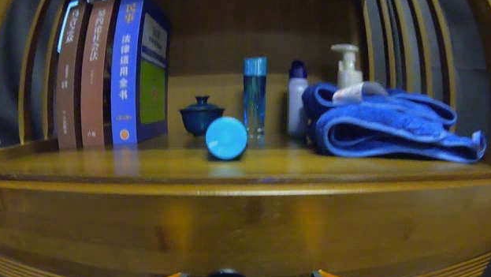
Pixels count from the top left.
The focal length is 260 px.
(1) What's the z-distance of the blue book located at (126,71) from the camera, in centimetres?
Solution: 31.8
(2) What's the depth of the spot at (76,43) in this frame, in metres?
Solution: 0.292
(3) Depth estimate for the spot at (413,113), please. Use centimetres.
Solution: 20.0
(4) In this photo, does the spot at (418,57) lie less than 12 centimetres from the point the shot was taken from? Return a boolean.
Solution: False
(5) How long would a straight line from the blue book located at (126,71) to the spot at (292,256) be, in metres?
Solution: 0.324
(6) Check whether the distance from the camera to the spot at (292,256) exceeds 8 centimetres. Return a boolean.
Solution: True
